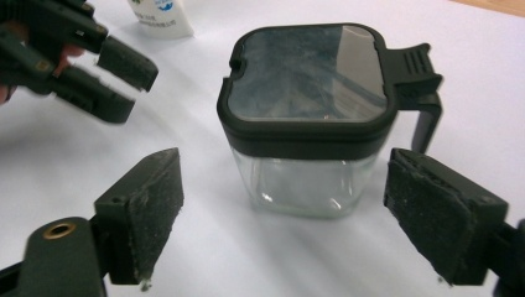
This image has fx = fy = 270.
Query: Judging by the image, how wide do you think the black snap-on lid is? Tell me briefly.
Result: In reality, the black snap-on lid is 9.3 cm wide.
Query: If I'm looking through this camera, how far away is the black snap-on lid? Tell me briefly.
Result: The camera sees the black snap-on lid at a depth of 11.6 cm.
